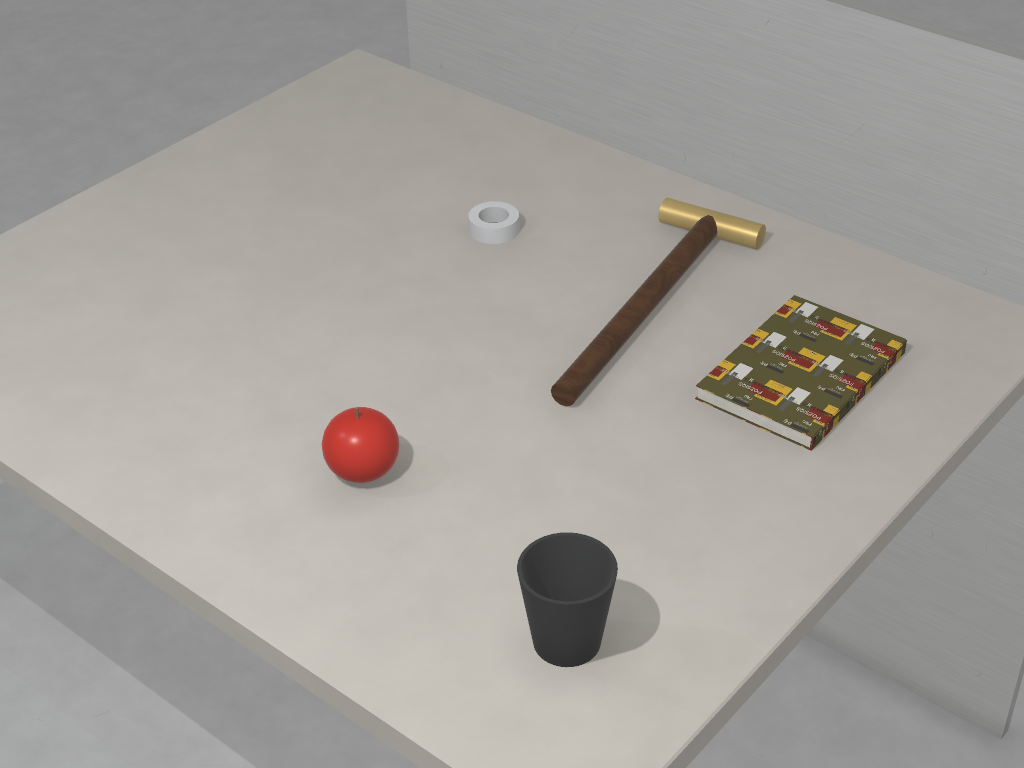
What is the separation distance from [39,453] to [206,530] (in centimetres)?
19.2

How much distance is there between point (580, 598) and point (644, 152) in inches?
32.98

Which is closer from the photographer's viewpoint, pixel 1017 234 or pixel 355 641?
pixel 355 641

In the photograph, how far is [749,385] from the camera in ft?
4.703

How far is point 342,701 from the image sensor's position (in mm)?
1191

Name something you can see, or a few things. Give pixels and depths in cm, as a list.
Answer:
- cup (567,579): 121.5 cm
- hammer (656,287): 154.3 cm

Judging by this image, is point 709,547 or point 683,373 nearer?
point 709,547

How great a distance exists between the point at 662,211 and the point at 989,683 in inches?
30.94

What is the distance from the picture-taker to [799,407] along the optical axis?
1408mm

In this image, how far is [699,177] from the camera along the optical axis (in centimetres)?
188.4

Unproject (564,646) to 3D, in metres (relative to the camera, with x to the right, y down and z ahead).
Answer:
(0.039, 0.195, 1.177)

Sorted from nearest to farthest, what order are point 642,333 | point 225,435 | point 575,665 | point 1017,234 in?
point 575,665 < point 225,435 < point 642,333 < point 1017,234

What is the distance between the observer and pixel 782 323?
1.506 m

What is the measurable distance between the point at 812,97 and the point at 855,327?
339 millimetres

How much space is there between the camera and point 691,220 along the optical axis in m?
1.645

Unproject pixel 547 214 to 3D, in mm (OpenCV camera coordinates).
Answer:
(38, -181, 1694)

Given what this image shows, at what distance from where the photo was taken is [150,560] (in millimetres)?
1296

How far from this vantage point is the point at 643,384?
4.800 feet
